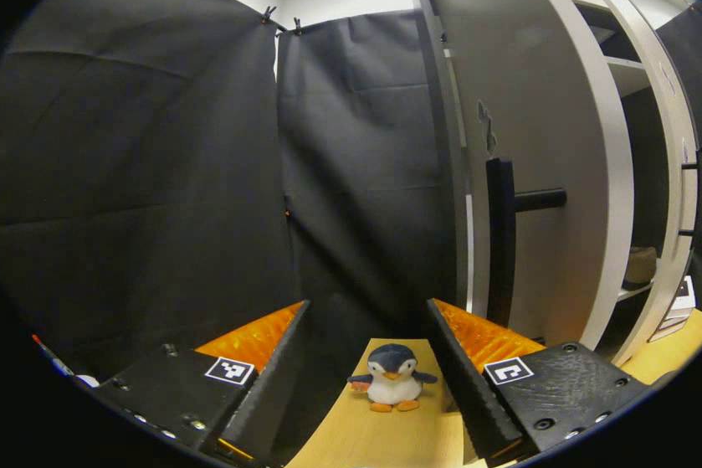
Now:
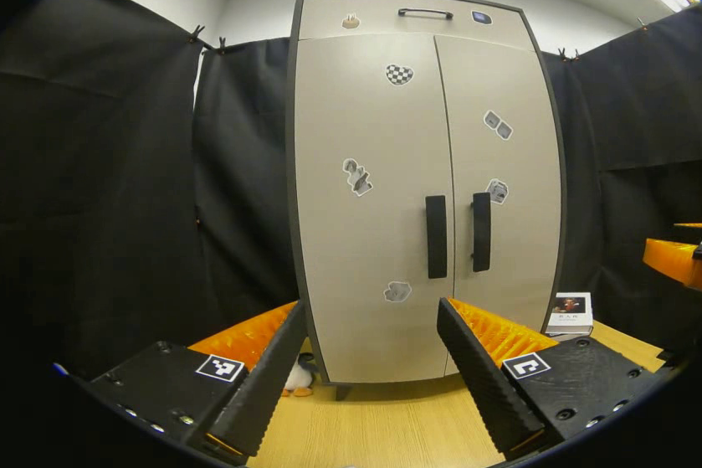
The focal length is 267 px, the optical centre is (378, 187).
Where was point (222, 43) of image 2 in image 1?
[297, 23]
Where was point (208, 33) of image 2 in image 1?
[279, 15]
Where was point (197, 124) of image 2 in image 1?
[282, 106]
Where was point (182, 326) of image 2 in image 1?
hidden
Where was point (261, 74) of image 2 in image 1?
[348, 52]
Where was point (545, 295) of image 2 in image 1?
[679, 275]
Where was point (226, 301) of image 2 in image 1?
[315, 301]
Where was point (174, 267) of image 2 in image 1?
[258, 265]
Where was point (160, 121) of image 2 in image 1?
[238, 102]
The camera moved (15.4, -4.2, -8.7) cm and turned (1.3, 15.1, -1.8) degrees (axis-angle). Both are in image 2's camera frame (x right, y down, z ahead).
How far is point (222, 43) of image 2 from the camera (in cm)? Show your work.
Same point in image 1: (297, 23)
Lens distortion: too large to triangulate
Depth by eye ≈ 88.5 cm
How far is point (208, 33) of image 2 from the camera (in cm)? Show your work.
Same point in image 1: (279, 15)
Lens distortion: too large to triangulate
Depth by eye ≈ 89.2 cm
